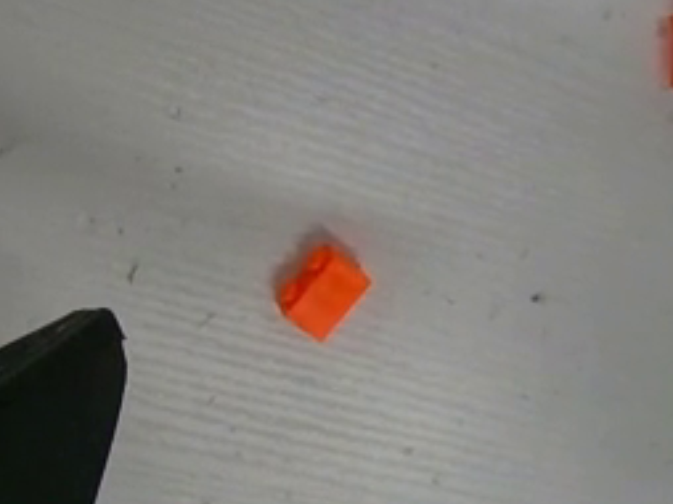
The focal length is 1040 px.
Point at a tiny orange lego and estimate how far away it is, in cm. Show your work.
Location: (329, 282)
Edges: (294, 323), (351, 260)
Size in the image = √((351 − 294)² + (323 − 260)²) = 85 px
Physical size ≈ 1.6 cm
Depth = focal length × physical size / size in the image = 1040 × 1.6 / 85 = 19.6 cm
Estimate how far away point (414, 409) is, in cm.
22.4
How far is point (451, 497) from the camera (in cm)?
23.4
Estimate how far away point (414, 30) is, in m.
0.20
